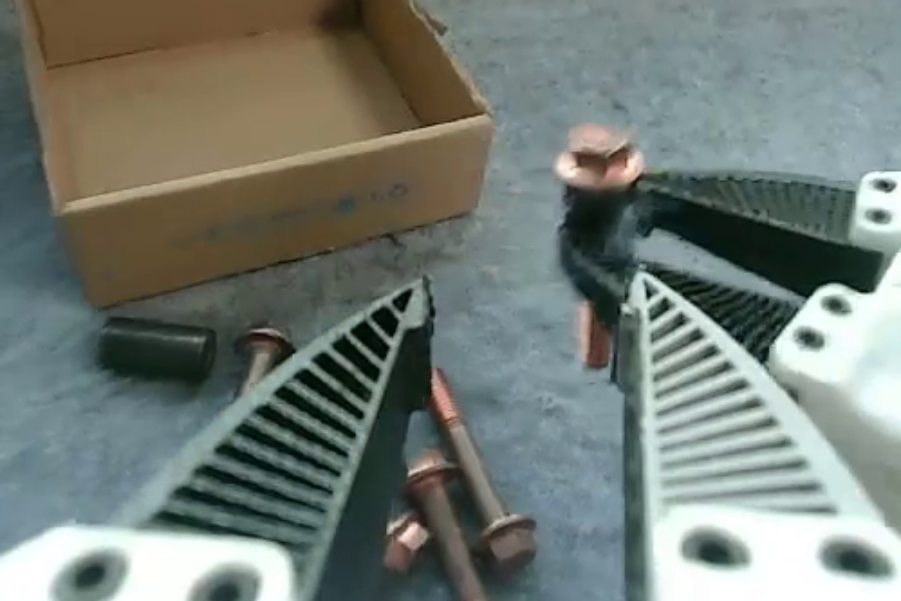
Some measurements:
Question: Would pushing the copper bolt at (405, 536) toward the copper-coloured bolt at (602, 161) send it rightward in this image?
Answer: Yes.

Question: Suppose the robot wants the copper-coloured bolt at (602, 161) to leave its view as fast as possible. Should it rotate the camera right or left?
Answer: Left.

